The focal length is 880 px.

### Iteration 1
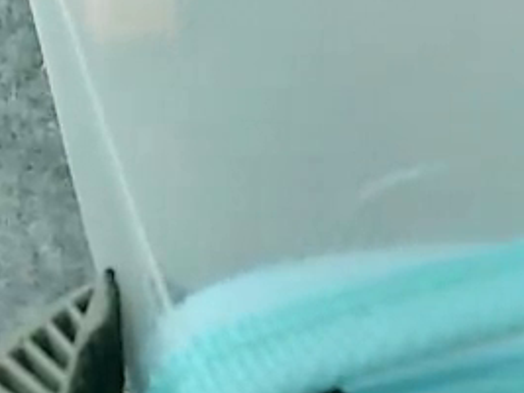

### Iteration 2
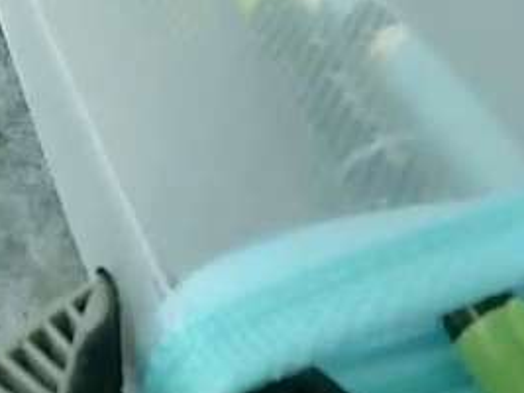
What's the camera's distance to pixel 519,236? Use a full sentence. The scene depth at pixel 519,236 is 0.110 m.
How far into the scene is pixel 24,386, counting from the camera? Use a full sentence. Relative to the camera, pixel 24,386 sits at a depth of 0.101 m.
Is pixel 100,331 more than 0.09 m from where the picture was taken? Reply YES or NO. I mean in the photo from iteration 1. YES
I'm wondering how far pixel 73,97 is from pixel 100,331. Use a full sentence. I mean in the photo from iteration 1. A string stretched from pixel 100,331 to pixel 73,97 would measure 0.093 m.
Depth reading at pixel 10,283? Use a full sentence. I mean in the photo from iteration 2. Along the camera's viewing axis, pixel 10,283 is 0.182 m out.
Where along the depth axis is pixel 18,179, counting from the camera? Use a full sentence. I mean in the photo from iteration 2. The distance from the camera to pixel 18,179 is 0.188 m.
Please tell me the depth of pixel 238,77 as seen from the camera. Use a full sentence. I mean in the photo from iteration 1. The photo places pixel 238,77 at a depth of 0.196 m.
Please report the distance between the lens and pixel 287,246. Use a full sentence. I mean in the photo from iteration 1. The distance from the camera to pixel 287,246 comes out to 0.182 m.
